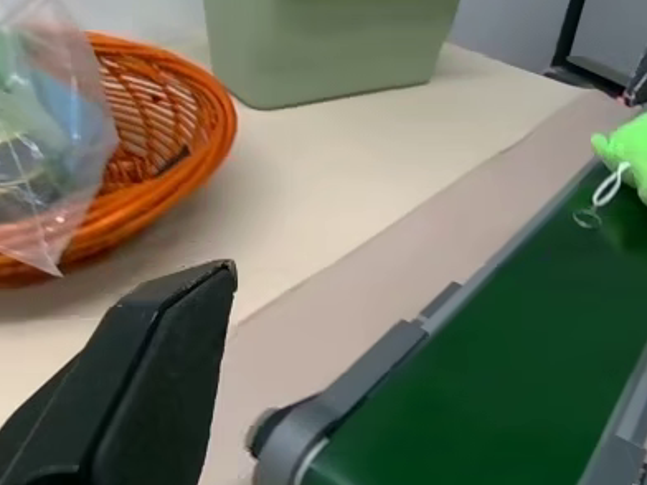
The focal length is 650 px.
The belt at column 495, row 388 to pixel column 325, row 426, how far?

6.9 cm.

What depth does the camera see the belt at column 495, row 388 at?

24.3 cm.

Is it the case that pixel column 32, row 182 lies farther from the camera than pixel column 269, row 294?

No.

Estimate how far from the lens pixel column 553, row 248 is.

32.6 cm.

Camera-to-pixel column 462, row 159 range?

56.9 cm.

